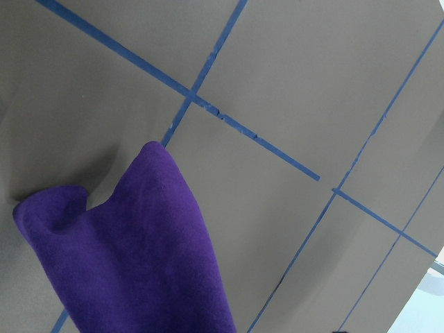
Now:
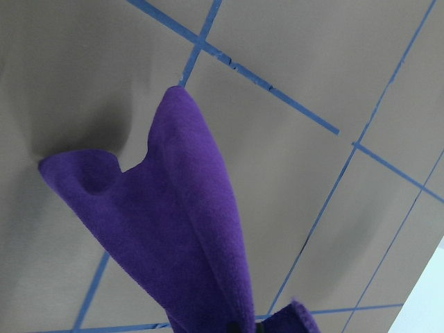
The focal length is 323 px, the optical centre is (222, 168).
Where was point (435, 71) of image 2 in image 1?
[416, 126]
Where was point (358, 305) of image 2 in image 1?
out of view
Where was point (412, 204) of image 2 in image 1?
[390, 248]
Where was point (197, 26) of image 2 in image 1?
[189, 81]
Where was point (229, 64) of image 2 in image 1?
[217, 115]
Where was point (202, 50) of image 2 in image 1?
[192, 102]
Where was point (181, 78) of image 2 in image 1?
[170, 126]
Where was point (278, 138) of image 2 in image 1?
[260, 182]
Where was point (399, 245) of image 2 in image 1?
[376, 287]
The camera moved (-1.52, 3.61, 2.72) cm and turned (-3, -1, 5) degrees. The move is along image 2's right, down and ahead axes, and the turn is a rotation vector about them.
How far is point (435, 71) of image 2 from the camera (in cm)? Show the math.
Match in image 1: (416, 126)
Lens distortion: small
With the camera's turn undone = (416, 126) rotated by (3, 1, -5) degrees = (420, 91)
Shift in y = 91 − 71 = 20 px
Pixels from centre = 91 − 168 = -77 px
Depth = (focal length × move down − pixels from centre × move ahead) / shift = (323 × 3.61 − (-77) × 2.72) / 20 = (1166.03 − (-209.44)) / 20 = 1375.47 / 20 = 68.8 cm
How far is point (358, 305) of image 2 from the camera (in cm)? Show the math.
Match in image 1: out of view, so can't triangulate
Depth by eye ≈ 93.8 cm
